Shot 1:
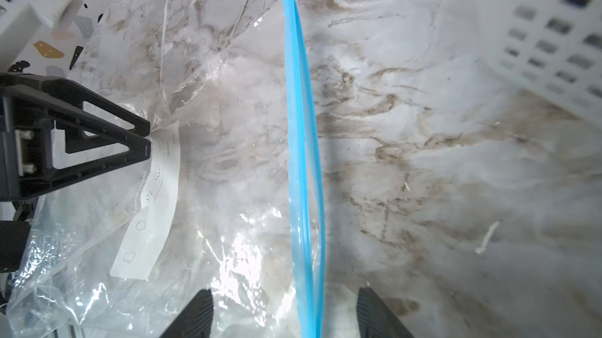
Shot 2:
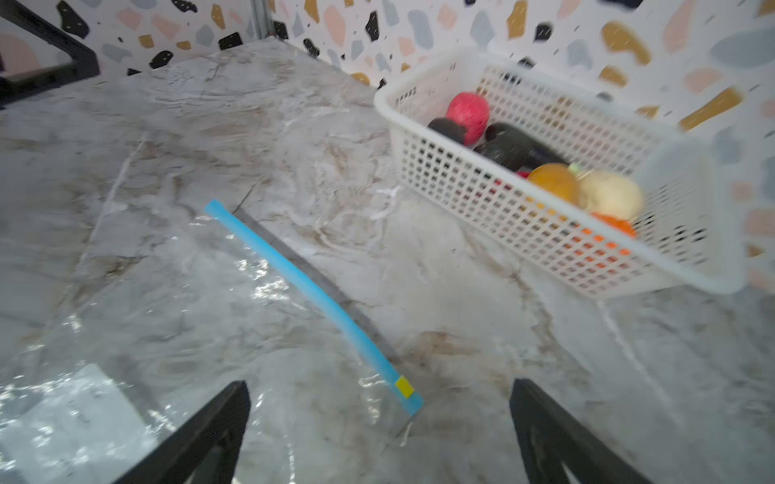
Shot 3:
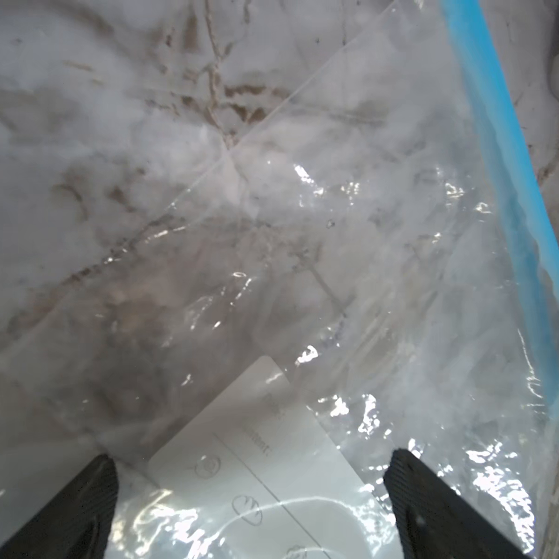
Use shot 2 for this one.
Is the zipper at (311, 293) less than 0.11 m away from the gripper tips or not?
No.
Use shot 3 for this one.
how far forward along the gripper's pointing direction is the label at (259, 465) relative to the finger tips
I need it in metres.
0.022 m.
